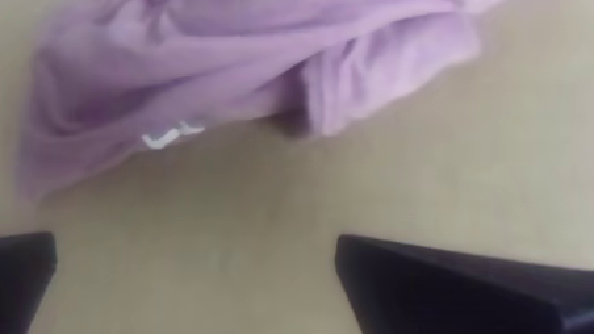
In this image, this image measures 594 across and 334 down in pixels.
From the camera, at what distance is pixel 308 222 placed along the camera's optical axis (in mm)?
167

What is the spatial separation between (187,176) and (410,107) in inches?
3.98

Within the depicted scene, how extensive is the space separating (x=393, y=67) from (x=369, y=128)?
26mm

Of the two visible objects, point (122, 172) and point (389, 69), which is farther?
point (122, 172)

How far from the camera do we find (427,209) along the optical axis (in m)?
0.151

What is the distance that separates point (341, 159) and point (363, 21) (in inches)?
2.10

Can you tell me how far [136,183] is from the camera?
21.0 centimetres

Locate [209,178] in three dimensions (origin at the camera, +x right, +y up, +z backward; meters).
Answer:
(-0.038, -0.005, -0.193)

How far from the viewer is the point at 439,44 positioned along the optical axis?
0.159 metres

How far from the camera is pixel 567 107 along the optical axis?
0.141 meters

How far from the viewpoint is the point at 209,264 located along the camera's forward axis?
17.6cm

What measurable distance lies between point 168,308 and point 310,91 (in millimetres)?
104

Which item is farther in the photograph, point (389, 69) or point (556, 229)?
point (389, 69)

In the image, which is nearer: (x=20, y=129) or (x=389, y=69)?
(x=389, y=69)

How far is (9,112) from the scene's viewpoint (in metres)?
0.297

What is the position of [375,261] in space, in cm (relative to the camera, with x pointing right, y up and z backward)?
(1.7, -2.0, -9.4)

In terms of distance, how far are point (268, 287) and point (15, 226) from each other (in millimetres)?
178

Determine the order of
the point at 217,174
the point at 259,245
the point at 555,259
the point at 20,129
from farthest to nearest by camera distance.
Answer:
the point at 20,129
the point at 217,174
the point at 259,245
the point at 555,259

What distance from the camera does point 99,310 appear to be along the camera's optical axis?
0.618ft

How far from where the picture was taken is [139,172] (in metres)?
0.211

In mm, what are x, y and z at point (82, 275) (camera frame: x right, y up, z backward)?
(-104, -56, -201)

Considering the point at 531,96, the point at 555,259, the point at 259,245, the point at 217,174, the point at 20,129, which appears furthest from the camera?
the point at 20,129

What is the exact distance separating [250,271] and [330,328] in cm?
3.9
